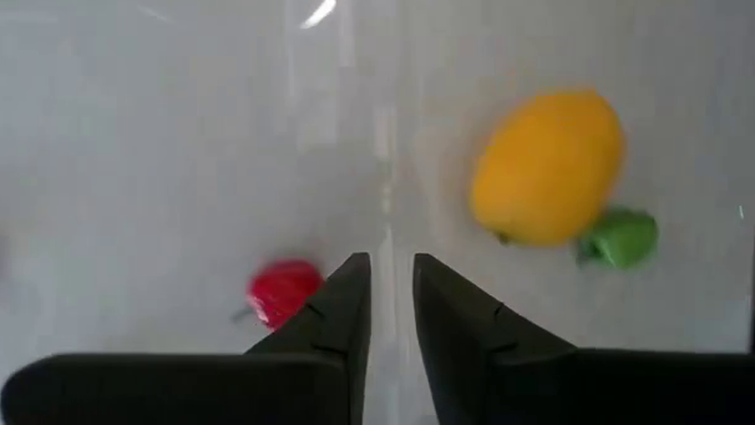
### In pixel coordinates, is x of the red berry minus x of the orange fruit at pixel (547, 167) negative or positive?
negative

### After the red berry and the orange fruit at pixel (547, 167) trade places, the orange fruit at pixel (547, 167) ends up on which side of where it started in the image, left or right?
left

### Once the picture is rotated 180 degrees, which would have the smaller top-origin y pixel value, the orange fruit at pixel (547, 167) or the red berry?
the red berry

